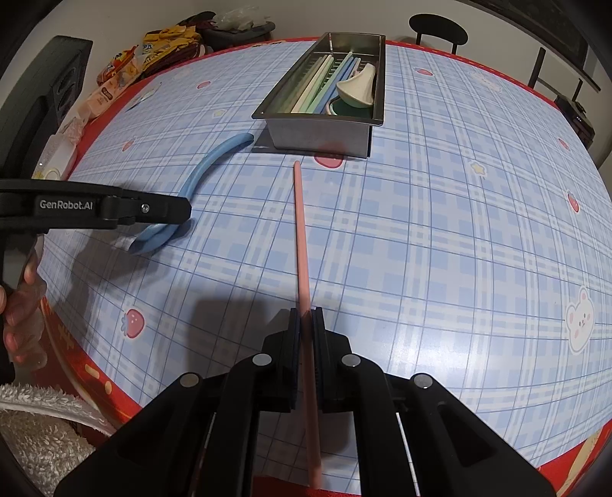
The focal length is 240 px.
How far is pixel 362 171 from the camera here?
6.69 inches

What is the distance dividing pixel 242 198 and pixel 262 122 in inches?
3.97

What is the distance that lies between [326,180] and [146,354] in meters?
0.191

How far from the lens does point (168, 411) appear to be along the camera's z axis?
4.7cm

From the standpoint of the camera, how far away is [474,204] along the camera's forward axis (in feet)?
0.478

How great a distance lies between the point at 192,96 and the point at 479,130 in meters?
0.405

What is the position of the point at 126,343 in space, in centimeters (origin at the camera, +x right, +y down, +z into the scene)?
(-14.5, 7.2, 14.1)

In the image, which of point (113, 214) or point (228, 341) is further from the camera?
point (228, 341)

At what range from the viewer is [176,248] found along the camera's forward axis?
16.7cm

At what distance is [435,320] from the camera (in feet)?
0.396

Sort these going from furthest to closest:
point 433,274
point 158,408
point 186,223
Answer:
point 186,223
point 433,274
point 158,408

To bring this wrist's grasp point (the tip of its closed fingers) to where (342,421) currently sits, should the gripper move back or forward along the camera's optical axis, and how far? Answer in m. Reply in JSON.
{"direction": "back", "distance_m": 0.023}

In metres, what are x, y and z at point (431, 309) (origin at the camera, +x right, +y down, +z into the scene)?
(0.076, 0.033, 0.124)

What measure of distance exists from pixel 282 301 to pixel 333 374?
0.074 m

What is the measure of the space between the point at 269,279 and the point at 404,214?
10.1 centimetres

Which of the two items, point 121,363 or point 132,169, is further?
point 132,169

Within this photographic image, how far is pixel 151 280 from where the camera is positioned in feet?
0.523

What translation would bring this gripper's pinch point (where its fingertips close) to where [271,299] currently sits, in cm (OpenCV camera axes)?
(-2.1, -0.9, 1.1)

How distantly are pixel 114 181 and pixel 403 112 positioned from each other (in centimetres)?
36.5

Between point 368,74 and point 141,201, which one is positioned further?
point 368,74

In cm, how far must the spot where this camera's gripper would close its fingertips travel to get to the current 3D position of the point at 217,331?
5.8

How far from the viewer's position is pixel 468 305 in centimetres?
12.0

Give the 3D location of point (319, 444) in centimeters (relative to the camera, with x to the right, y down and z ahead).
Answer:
(0.9, 10.8, 10.2)

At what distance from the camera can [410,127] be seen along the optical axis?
0.610 feet

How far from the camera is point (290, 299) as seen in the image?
0.139 m

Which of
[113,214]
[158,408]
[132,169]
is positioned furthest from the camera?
[132,169]

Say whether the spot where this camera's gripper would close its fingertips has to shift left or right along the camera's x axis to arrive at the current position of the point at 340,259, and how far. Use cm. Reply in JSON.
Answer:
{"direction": "right", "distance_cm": 2.1}
